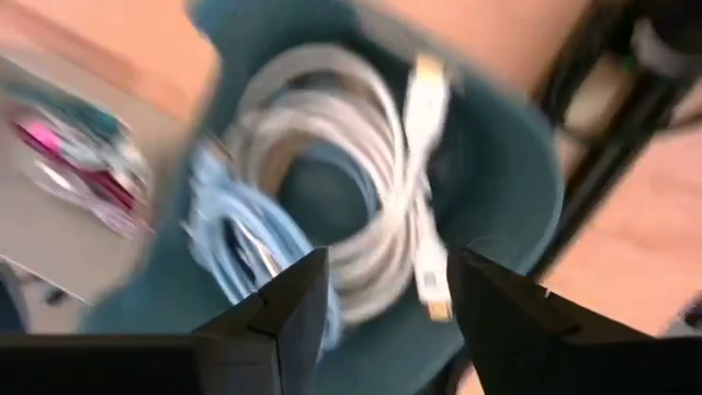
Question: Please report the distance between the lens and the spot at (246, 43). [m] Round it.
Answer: 0.19

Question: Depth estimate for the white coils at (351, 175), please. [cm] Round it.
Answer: 26

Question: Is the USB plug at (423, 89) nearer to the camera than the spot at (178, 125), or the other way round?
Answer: USB plug at (423, 89)

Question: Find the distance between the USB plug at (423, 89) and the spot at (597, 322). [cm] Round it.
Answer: 13

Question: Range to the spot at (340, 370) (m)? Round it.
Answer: 0.22

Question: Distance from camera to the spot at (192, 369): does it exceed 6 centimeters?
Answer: No.

